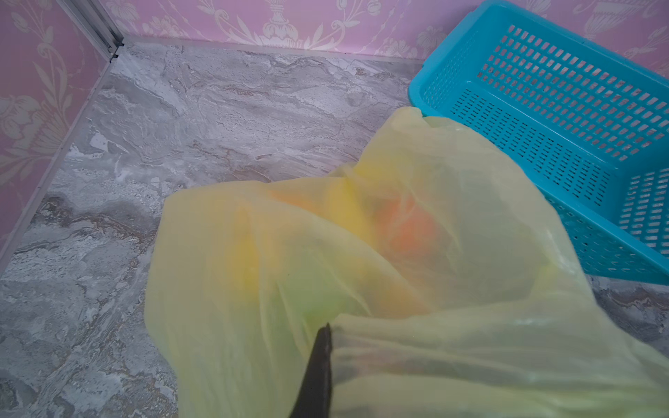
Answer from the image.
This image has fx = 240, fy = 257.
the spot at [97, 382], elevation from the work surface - 0.0cm
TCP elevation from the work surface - 19.0cm
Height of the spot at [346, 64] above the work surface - 0.0cm
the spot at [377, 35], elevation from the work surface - 2.1cm
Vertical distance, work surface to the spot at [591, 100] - 6.1cm
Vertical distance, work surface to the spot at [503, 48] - 6.5cm
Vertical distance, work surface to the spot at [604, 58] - 10.3cm
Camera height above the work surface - 29.7cm
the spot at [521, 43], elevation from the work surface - 8.0cm
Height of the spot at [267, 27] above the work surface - 1.7cm
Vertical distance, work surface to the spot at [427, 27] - 4.2cm
